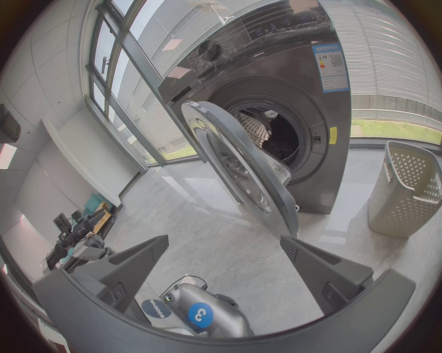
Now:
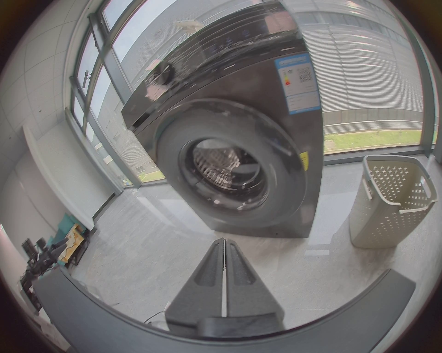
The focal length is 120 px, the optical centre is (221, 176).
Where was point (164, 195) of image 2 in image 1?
[188, 173]
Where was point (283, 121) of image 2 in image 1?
[317, 98]
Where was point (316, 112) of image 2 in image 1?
[345, 92]
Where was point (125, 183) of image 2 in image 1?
[148, 162]
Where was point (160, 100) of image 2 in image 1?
[204, 75]
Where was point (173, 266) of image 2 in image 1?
[200, 236]
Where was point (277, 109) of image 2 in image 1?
[312, 88]
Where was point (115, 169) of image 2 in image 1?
[140, 149]
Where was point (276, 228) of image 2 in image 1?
[301, 201]
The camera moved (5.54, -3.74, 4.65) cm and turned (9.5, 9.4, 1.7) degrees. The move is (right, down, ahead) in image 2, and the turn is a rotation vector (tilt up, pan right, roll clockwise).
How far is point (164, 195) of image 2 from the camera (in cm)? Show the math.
In image 1: (188, 173)
Lens distortion: small
Corrected for the turn = (188, 173) rotated by (-9.5, -9.4, -1.7) degrees = (165, 195)
Shift in x = 165 - 164 = 1 px, too small to triangulate
Estimated depth ≈ 148.6 cm
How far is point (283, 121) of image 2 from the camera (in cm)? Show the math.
In image 1: (317, 98)
Lens distortion: too large to triangulate
Estimated depth ≈ 21.9 cm
